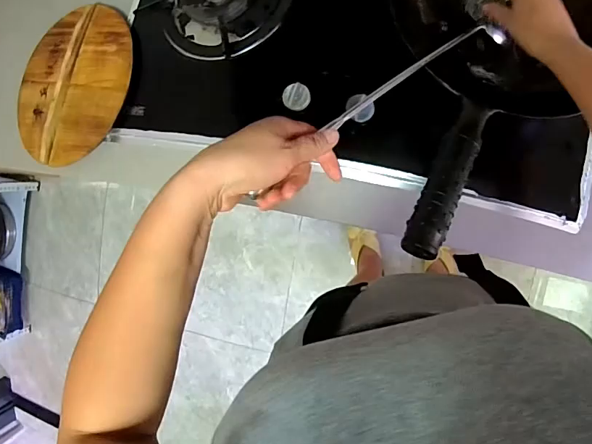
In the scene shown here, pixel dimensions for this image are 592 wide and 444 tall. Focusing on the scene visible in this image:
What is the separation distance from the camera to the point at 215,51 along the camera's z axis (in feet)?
2.117

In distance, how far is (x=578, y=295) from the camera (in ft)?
3.992

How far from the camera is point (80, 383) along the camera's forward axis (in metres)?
0.292

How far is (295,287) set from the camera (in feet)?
4.822

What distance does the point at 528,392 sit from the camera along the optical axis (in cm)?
18.0

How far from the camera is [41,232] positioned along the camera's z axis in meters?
1.688

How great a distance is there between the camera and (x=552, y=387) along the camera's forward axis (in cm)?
17.7

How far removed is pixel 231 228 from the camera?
1468mm

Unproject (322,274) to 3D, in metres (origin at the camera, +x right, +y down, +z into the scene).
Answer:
(0.087, 0.170, 1.449)

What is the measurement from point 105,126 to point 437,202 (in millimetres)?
566

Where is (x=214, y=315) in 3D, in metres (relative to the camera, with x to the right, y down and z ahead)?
(-0.287, 0.316, 1.504)

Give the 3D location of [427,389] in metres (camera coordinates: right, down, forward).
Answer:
(0.065, 0.084, 0.206)

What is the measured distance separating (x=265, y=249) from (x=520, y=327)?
1.285 metres

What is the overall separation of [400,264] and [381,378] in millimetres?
1244

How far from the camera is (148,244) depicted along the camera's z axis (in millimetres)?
306
